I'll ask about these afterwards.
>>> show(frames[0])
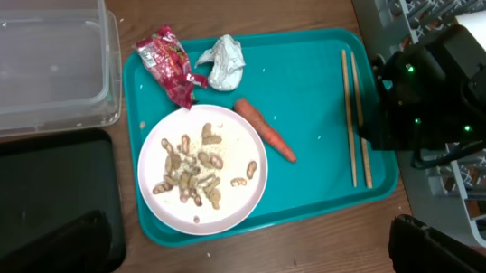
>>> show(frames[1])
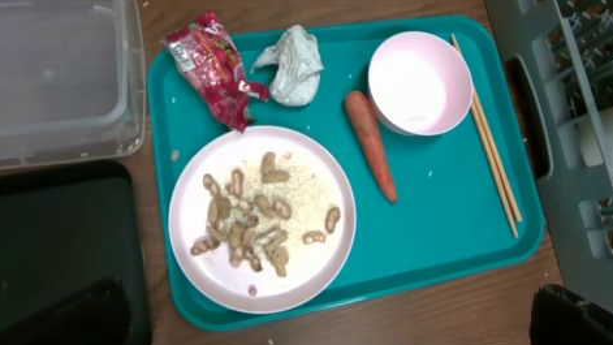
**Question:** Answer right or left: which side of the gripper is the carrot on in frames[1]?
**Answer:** right

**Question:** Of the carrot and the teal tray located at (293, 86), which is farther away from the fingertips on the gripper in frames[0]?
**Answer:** teal tray

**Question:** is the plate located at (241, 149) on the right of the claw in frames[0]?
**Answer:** No

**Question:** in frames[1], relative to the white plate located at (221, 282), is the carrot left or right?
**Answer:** right

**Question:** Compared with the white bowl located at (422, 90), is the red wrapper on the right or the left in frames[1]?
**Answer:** left

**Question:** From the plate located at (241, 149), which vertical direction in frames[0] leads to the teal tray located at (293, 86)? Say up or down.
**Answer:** up

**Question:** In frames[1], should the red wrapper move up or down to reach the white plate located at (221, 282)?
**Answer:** down

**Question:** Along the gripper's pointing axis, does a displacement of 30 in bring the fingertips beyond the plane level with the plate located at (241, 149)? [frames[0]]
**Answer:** Yes

